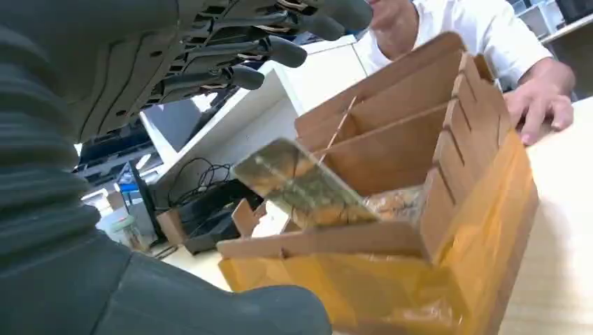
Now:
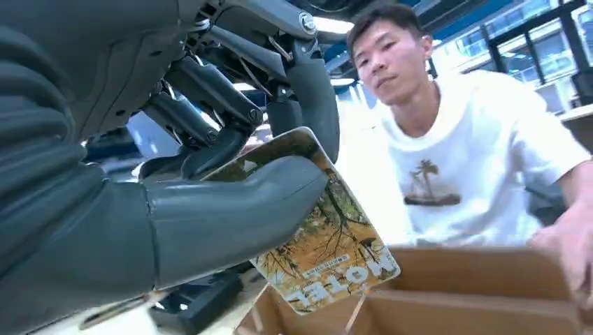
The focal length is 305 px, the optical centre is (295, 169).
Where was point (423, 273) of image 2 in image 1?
[384, 84]
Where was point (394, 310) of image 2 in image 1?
[367, 108]
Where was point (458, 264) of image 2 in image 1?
[403, 65]
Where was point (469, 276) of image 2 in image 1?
[411, 70]
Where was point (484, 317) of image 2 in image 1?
[417, 77]
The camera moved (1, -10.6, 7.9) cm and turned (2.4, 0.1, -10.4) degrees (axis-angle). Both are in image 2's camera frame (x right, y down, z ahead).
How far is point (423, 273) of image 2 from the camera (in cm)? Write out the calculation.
Match in image 1: (384, 84)
Lens distortion: small
Corrected for the turn = (384, 84) rotated by (-2.4, -0.1, 10.4) degrees = (395, 115)
Parallax in y = 115 − 273 = -158 px
Pixels from centre = 115 − 169 = -54 px
Depth = (focal length × move down − pixels from centre × move ahead) ÷ parallax = (305 × (-10.6) − (-54) × 7.9) ÷ (-158) = (-3233 − (-426.6)) ÷ (-158) = -2806.4 ÷ (-158) = 17.8 cm
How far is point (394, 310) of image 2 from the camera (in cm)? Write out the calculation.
Match in image 1: (367, 108)
Lens distortion: small
Corrected for the turn = (367, 108) rotated by (-2.4, -0.1, 10.4) degrees = (375, 135)
Parallax in y = 135 − 310 = -175 px
Pixels from centre = 135 − 169 = -34 px
Depth = (focal length × move down − pixels from centre × move ahead) ÷ parallax = (305 × (-10.6) − (-34) × 7.9) ÷ (-175) = (-3233 − (-268.6)) ÷ (-175) = -2964.4 ÷ (-175) = 16.9 cm
